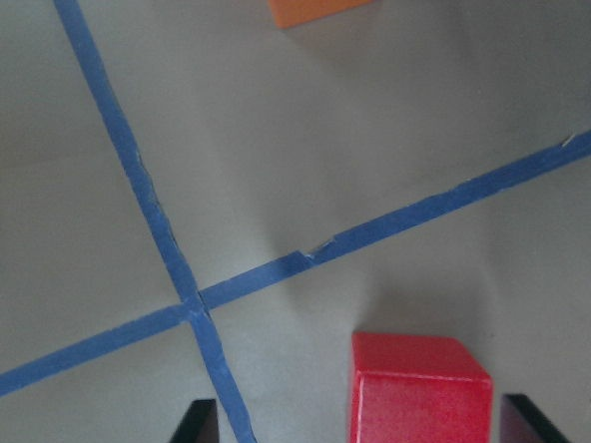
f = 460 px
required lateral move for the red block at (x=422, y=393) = right
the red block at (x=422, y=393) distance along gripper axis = 0.6 centimeters
